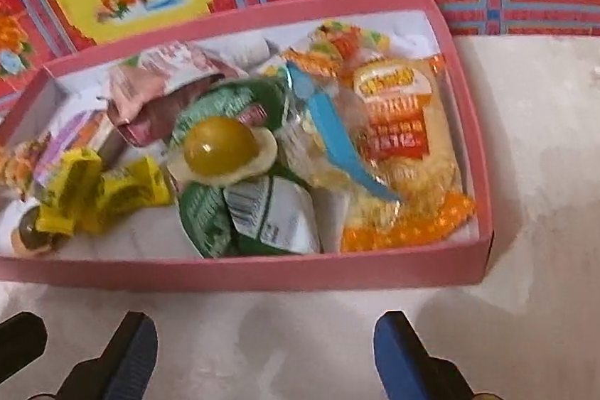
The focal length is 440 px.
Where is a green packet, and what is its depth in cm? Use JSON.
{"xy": [264, 214], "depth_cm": 15.2}
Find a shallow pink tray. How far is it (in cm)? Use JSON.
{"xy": [446, 263], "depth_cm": 13.0}
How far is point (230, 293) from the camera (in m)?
0.168
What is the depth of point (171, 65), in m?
0.233
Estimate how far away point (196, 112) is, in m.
0.192
